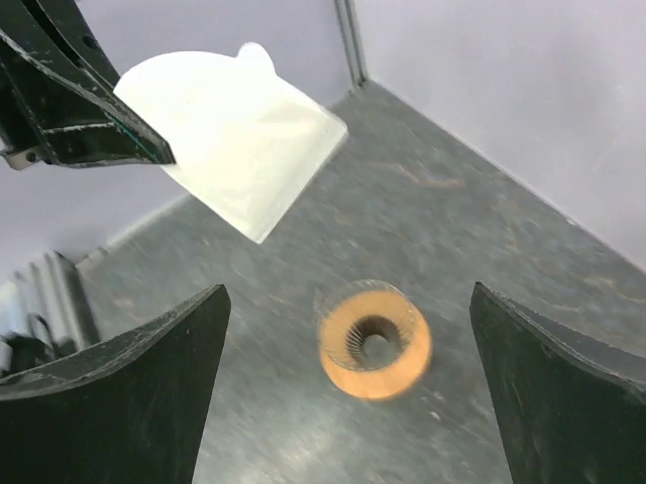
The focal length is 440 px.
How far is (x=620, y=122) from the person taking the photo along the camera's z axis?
48.5 centimetres

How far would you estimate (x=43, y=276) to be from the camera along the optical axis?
2.779 feet

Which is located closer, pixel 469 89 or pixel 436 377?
pixel 436 377

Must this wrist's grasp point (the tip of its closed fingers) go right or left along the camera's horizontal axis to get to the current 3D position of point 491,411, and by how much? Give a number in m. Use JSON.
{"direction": "right", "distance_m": 0.202}

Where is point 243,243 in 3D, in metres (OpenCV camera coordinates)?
(-0.137, 0.003, 0.776)

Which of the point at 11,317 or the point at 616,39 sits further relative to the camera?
the point at 11,317

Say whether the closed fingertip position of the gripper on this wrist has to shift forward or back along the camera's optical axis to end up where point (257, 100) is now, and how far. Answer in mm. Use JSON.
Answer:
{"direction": "forward", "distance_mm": 81}

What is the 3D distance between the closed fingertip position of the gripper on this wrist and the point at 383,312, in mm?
343

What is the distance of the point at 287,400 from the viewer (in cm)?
60.3

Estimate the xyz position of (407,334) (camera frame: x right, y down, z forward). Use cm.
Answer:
(9.0, 9.9, 45.9)

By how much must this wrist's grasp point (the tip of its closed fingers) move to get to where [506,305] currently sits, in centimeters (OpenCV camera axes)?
(4.2, -0.1, -3.3)

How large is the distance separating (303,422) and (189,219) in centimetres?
44.7

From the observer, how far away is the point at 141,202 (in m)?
0.91

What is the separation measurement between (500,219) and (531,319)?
24.28 inches

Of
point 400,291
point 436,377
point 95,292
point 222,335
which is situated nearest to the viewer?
point 222,335

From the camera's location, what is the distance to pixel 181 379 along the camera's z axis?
0.365ft

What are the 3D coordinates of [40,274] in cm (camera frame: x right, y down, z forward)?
(-52.9, 6.2, 85.3)

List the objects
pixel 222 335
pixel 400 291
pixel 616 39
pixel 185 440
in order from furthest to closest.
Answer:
1. pixel 400 291
2. pixel 616 39
3. pixel 222 335
4. pixel 185 440

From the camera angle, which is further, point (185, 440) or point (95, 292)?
point (95, 292)

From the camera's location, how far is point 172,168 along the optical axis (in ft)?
0.84

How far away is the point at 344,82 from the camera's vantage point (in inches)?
38.54

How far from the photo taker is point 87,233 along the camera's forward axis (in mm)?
896

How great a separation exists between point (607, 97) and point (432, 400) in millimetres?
427

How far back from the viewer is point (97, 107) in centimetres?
24.9

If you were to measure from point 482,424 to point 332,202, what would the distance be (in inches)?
16.99

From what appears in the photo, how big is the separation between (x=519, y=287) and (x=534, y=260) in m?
0.05

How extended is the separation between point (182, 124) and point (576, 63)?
1.570 ft
